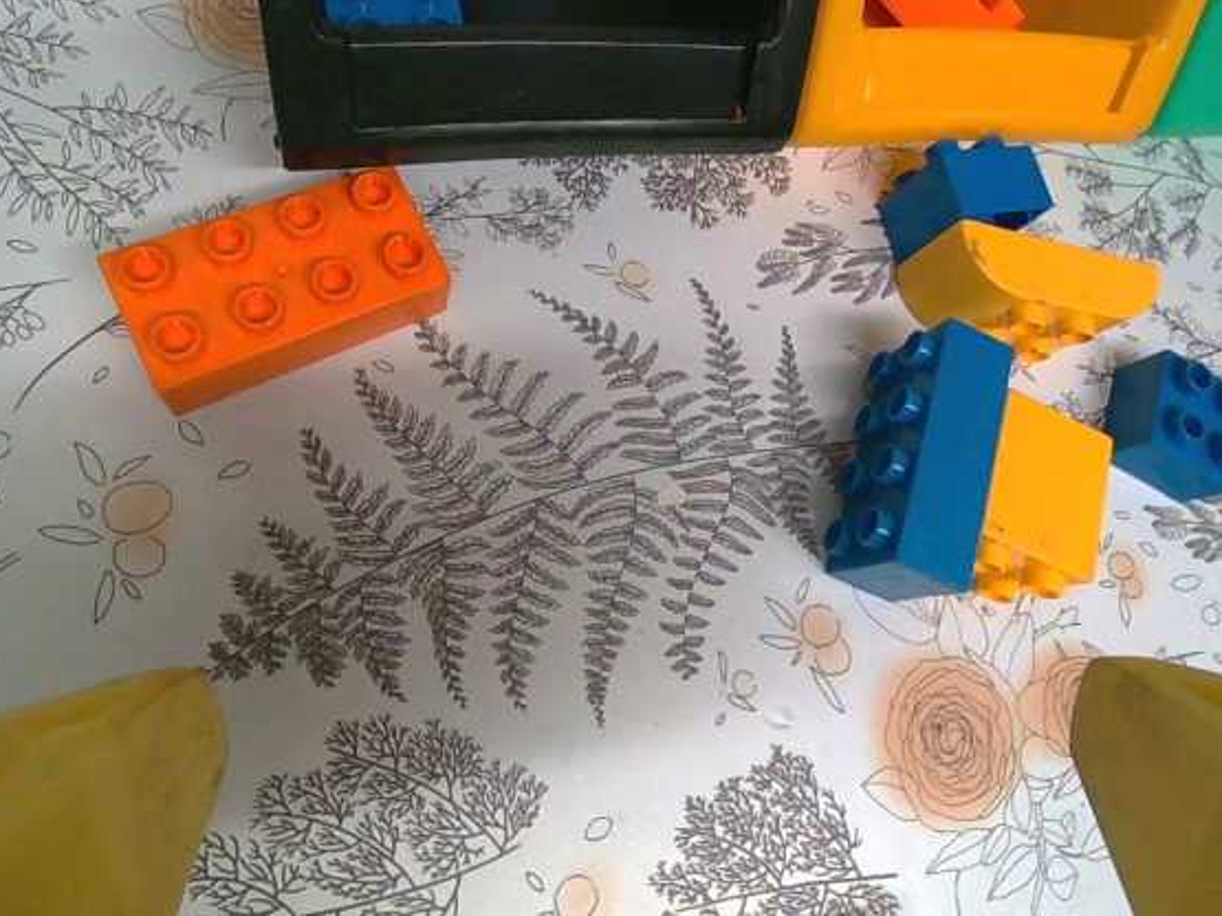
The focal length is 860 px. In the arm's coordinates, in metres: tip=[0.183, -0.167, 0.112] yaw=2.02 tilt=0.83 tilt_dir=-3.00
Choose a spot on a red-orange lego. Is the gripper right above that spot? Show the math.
Red-orange lego: at (274, 285)
Spot straight below the gripper: (500, 695)
Gap right in the image ≈ -0.053 m
Gap up in the image ≈ 0.081 m
Image right, in the arm's axes = (cos(yaw), sin(yaw)) = (cos(2.02), sin(2.02)) = (-0.434, 0.901)
Image up, in the arm's axes = (-sin(yaw), cos(yaw)) = (-0.901, -0.434)
Move = gap right × image right + gap up × image up = -0.053 × (-0.434, 0.901) + 0.081 × (-0.901, -0.434) = (-0.050, -0.083) m
Goal = tip + move = (0.183, -0.167) + (-0.050, -0.083) = (0.133, -0.250) m
Distance to move = √((-0.050)² + (-0.083)²) = 0.097 m
Lined up (within 0.02 m)? 0.097 ≥ 0.02, so no
